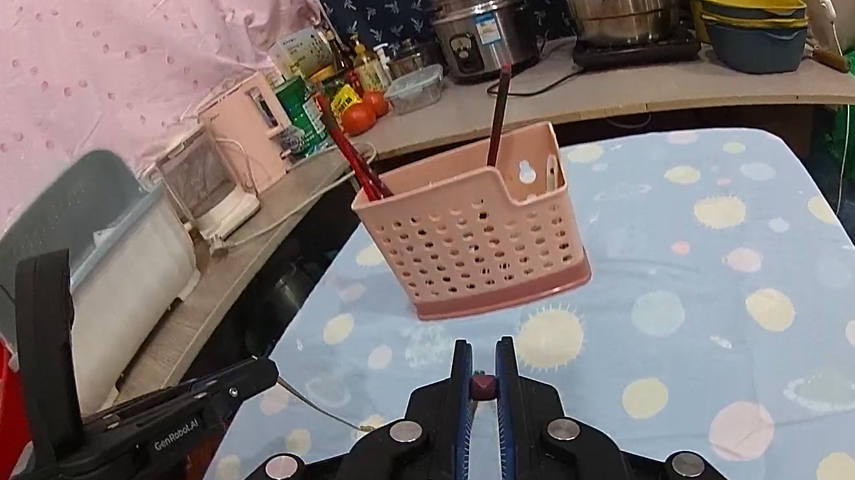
Q1. If the photo were mistakenly rotated 180 degrees and then flipped left-to-right, which side of centre would the blue dotted cloth near [729, 328] be on, left or right?
A1. right

Q2. If the blue dotted cloth near [729, 328] must leave the photo by the nearest side, which way does it travel, left or right?
A2. right

